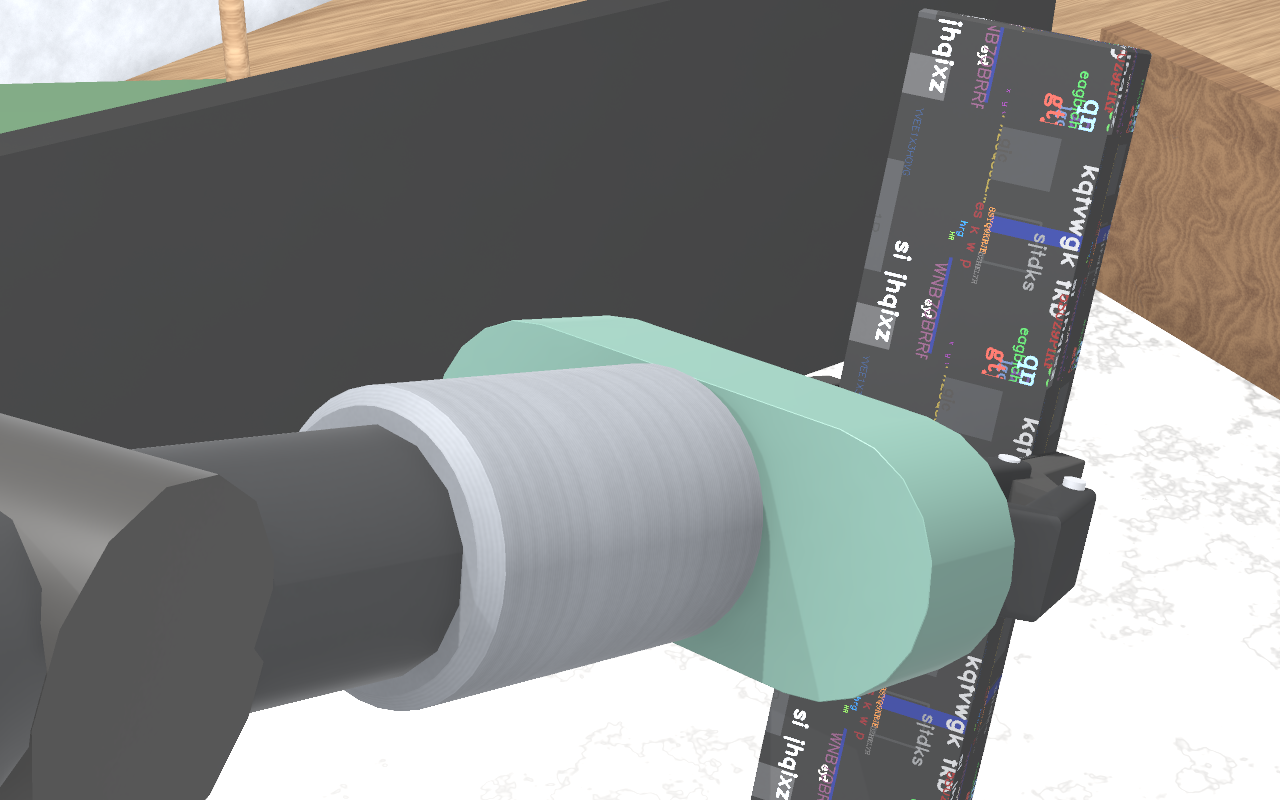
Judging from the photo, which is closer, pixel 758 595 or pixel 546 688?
pixel 758 595

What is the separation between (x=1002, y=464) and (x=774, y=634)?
72 mm

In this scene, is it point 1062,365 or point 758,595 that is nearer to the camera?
point 758,595

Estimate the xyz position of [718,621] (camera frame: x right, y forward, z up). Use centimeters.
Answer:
(1.4, 36.3, -4.0)

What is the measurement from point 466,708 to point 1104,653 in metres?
0.273

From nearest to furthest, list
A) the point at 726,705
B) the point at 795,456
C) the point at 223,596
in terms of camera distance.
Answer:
the point at 223,596 < the point at 795,456 < the point at 726,705

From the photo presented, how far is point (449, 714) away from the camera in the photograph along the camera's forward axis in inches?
31.79

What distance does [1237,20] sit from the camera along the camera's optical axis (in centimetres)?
371.8

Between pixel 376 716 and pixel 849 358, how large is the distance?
421 millimetres

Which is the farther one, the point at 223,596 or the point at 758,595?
the point at 758,595

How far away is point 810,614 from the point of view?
1.148 feet

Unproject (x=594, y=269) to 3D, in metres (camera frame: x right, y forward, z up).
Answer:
(-0.023, 1.002, 0.066)

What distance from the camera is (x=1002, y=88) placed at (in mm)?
418

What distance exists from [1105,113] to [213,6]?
324.1 centimetres

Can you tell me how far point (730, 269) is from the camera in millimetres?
1056

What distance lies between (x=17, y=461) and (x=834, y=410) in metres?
0.160

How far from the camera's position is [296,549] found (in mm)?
274

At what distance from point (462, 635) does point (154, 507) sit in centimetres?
7.4

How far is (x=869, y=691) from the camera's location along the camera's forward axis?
0.346 m

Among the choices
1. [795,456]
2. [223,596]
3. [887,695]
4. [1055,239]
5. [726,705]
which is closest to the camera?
[223,596]

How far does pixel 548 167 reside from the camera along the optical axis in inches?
37.55

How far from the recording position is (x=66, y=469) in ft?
0.789

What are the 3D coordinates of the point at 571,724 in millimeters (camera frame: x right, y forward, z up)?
(-28, 804, -131)
